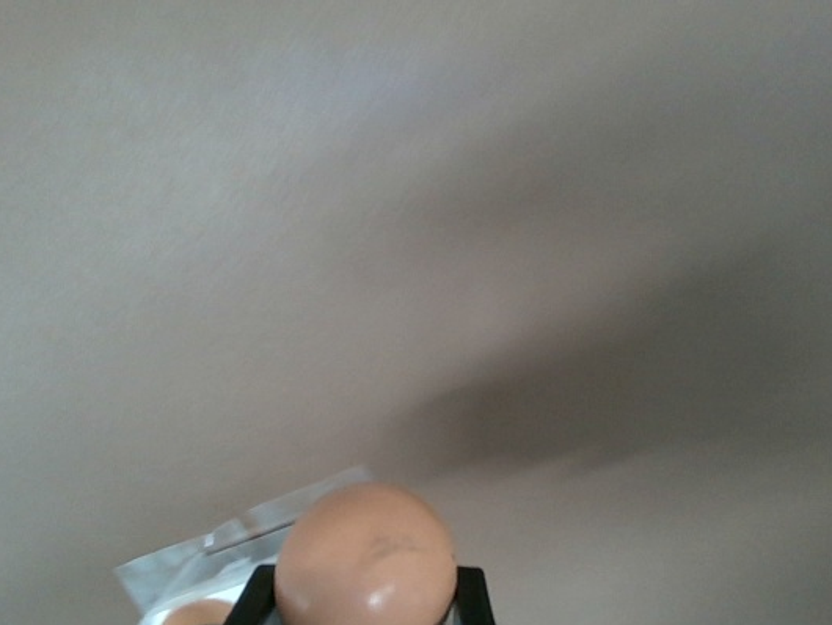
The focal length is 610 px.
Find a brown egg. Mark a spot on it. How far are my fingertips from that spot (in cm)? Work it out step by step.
Where the fingertips would meet: at (371, 600), depth ~ 16.4 cm
Brown egg: at (364, 569), depth ~ 13.4 cm
Ahead = object depth - fingertip depth = 13.4 - 16.4 = -3.0 cm
Right of the fingertips ~ 0.1 cm
Down from the fingertips ~ -1.8 cm
Distance = sqrt(ahead**2 + right**2 + down**2) = sqrt((-3.0)**2 + 0.1**2 + (-1.8)**2) = 3.5 cm
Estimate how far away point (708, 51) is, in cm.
19.7
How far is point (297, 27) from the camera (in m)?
0.202
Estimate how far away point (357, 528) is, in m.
0.140
